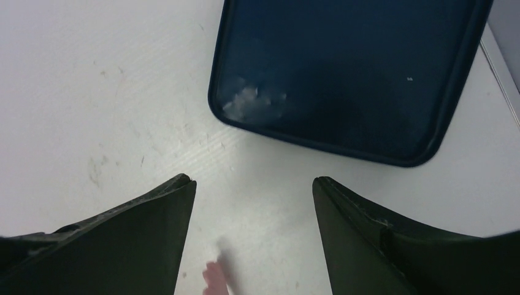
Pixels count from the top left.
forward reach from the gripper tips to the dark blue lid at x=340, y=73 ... 9.8 cm
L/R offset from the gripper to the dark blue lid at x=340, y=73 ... 6.9 cm right
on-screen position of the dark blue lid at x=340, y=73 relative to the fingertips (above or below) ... above
